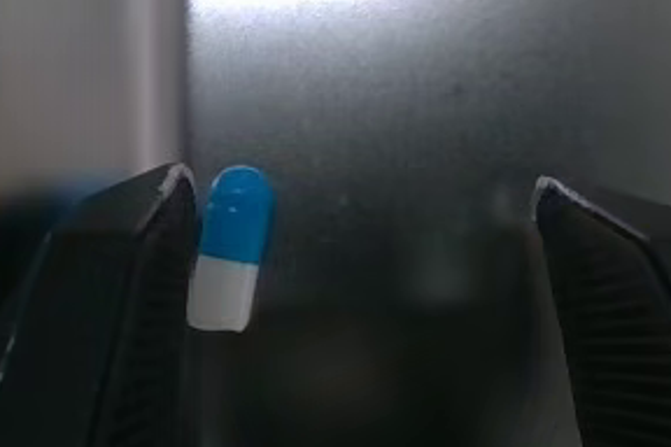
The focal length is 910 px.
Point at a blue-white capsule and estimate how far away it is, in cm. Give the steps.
Position in the image: (241, 199)
Edge pixels: (218, 329), (246, 167)
Size in pixels = √((246 - 218)² + (329 - 167)²) = 164 px
Actual size ≈ 2.0 cm
Distance from the camera = focal length · actual size / size in pixels = 910 · 2.0 / 164 = 11.1 cm
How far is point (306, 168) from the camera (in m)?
0.111
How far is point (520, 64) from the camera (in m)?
0.114
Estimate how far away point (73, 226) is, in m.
0.086
